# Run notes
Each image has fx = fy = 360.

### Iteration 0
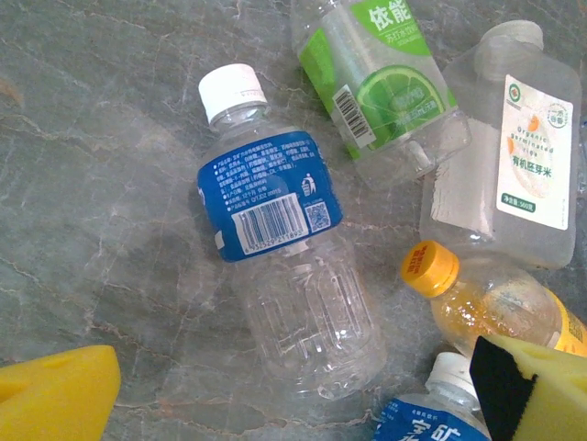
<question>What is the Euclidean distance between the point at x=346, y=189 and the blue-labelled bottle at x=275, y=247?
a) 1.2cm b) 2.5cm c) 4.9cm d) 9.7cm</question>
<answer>d)</answer>
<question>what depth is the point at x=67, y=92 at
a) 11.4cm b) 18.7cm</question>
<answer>b)</answer>

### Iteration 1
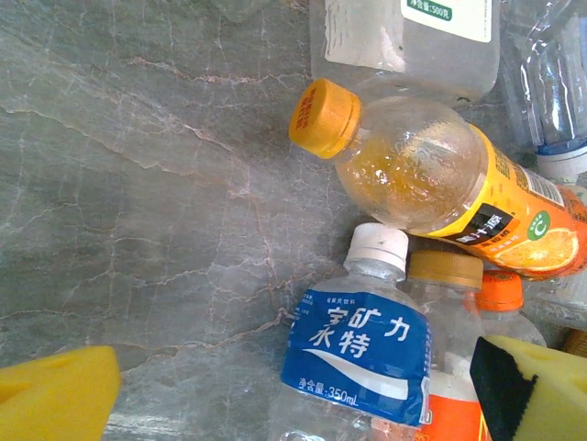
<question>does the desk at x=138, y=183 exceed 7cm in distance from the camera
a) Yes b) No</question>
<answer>a)</answer>
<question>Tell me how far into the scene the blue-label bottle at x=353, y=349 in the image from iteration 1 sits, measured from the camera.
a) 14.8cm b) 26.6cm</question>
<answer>a)</answer>
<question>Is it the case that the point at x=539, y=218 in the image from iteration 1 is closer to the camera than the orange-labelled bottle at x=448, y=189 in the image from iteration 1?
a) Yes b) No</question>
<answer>b)</answer>

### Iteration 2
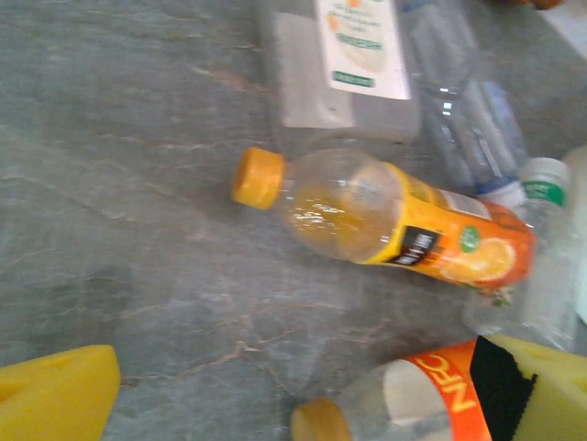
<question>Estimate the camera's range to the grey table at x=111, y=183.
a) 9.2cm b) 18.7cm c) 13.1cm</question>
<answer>b)</answer>
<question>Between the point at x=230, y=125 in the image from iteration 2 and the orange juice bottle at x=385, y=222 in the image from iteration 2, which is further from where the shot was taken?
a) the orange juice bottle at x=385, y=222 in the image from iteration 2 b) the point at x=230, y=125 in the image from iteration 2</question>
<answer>b)</answer>

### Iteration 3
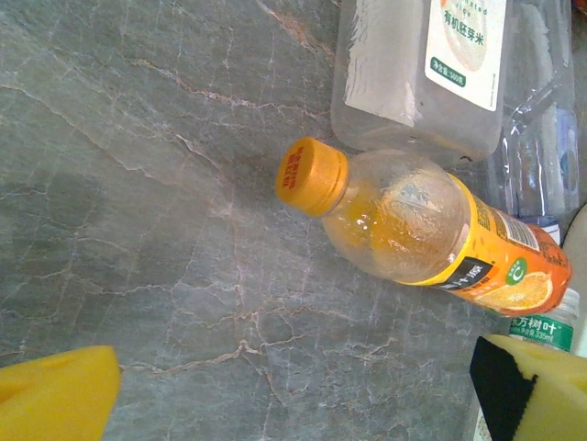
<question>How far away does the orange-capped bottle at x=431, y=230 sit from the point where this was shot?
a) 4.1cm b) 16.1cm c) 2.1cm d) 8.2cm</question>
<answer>b)</answer>

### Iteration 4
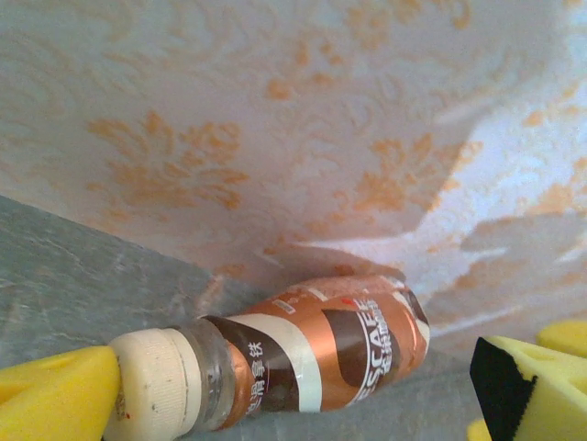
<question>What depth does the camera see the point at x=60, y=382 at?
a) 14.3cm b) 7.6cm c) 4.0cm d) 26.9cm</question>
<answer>b)</answer>
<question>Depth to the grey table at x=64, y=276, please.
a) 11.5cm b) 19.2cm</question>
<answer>a)</answer>
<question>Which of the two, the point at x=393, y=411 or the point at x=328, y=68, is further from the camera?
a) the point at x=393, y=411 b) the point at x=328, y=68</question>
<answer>a)</answer>
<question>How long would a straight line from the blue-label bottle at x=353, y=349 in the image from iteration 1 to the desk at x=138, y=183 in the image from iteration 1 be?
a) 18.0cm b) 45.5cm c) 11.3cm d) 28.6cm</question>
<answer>c)</answer>
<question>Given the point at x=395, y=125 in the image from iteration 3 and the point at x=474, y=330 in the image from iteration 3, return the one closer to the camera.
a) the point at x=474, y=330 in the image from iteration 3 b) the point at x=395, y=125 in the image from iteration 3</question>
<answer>b)</answer>
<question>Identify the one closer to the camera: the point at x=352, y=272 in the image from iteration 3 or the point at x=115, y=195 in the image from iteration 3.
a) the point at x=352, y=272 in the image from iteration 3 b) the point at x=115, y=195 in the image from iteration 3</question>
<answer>b)</answer>
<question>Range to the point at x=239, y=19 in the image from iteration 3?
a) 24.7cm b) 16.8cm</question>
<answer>b)</answer>
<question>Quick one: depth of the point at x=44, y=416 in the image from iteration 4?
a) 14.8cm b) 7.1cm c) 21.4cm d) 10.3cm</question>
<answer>b)</answer>
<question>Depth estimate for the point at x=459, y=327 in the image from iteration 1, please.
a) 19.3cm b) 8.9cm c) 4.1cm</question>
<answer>a)</answer>
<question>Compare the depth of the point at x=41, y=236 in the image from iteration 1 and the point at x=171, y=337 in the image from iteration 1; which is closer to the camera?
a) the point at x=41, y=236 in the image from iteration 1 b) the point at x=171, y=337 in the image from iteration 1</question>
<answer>a)</answer>
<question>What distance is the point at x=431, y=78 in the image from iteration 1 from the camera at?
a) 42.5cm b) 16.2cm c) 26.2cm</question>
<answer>b)</answer>
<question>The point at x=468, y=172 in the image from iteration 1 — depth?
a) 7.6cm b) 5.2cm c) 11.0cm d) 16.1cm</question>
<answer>d)</answer>
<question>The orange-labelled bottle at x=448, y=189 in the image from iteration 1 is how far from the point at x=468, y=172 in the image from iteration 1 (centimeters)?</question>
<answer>1.1cm</answer>
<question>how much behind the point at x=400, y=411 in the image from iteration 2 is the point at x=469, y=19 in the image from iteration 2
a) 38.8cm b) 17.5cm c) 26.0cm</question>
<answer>b)</answer>
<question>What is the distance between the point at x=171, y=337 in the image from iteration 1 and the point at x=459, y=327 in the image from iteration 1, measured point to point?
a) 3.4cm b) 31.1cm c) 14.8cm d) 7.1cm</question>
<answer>c)</answer>
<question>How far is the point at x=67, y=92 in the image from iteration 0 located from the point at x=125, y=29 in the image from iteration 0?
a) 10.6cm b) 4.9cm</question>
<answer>b)</answer>
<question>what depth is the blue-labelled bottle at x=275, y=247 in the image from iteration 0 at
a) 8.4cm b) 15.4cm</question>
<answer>b)</answer>
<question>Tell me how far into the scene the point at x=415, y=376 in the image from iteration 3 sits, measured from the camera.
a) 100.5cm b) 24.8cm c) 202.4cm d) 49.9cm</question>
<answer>b)</answer>
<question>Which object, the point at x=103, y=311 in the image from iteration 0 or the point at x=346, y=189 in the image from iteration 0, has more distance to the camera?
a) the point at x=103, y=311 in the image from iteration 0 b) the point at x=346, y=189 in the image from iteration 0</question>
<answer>b)</answer>
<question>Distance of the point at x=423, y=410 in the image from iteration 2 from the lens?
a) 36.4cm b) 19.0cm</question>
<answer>b)</answer>
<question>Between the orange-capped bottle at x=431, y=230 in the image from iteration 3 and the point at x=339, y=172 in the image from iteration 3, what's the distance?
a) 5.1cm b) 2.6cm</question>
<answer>a)</answer>
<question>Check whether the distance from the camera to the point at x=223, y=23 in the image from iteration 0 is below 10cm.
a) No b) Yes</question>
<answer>a)</answer>
